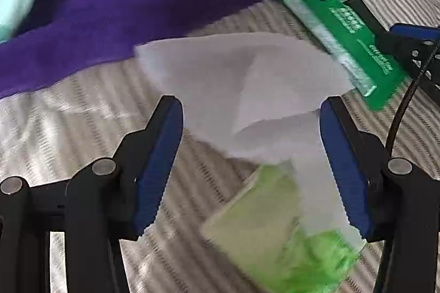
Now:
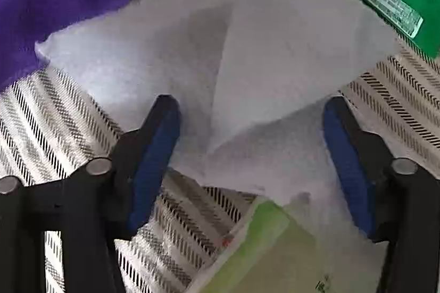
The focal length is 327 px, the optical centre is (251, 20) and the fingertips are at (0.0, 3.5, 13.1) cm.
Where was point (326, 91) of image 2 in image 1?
[309, 113]
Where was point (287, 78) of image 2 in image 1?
[286, 98]
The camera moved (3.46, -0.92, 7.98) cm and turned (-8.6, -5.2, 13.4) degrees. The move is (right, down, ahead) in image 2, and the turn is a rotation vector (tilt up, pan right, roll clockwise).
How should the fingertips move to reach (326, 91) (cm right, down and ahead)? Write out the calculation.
Same point in image 1: (309, 113)
Lens distortion: small
Without the rotation = (309, 113) rotated by (8.6, 5.2, -13.4) degrees = (352, 45)
Disparity in y = 45 − 91 = -46 px
Pixels from centre = 45 − 20 = 25 px
Depth = (focal length × move down − pixels from centre × move ahead) ÷ disparity = (327 × (-0.92) − 25 × 7.98) ÷ (-46) = (-300.84 − 199.5) ÷ (-46) = -500.34 ÷ (-46) = 10.9 cm
Right of the camera ≈ 2.6 cm
Down from the camera ≈ 2.5 cm
From the fingertips = (right, down, depth) − fingertips = (2.6, 2.5, 10.9) − (0.0, 3.5, 13.1) = (2.6, -1.0, -2.2) cm
Would the fingertips close on that exact spot? maybe
